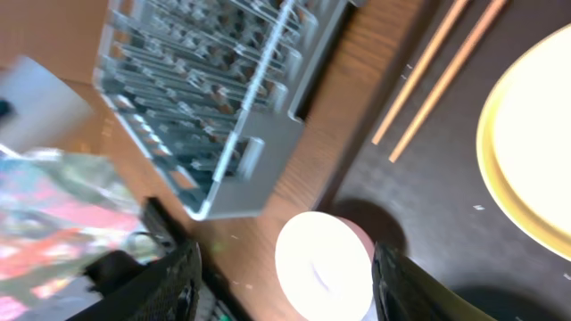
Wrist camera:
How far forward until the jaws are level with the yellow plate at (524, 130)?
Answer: 15.1 centimetres.
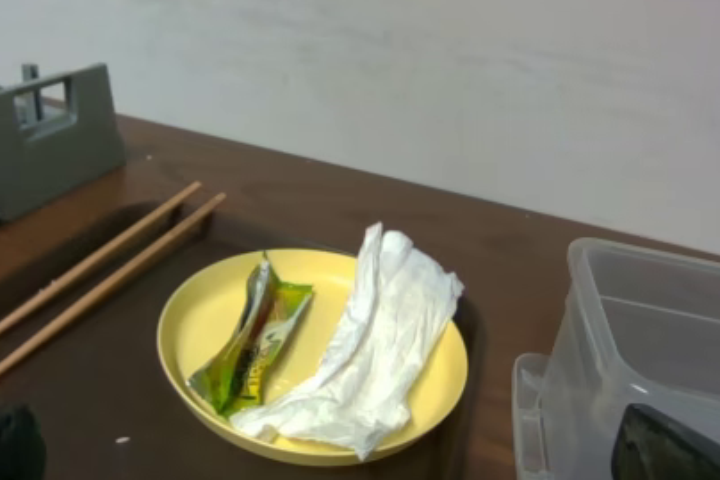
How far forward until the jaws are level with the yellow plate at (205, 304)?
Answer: 25.9 centimetres.
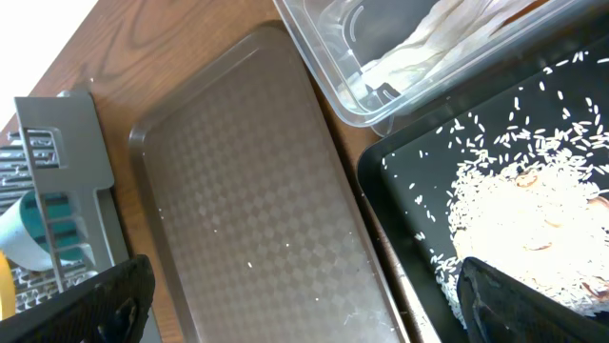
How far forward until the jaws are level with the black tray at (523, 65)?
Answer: 15.8 centimetres.
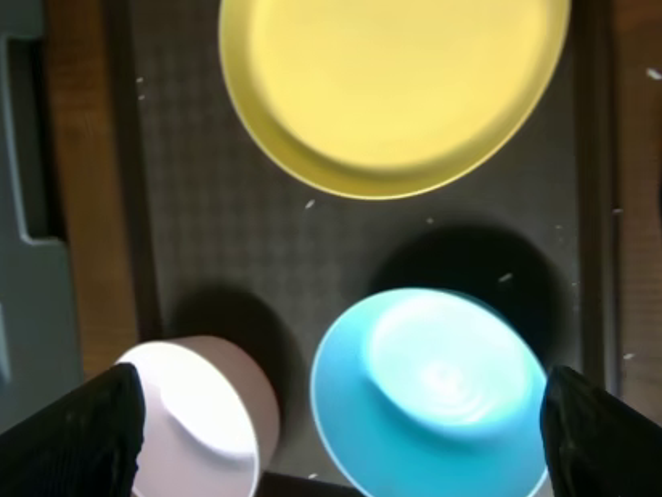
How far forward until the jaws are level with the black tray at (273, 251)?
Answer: 21.6 centimetres.
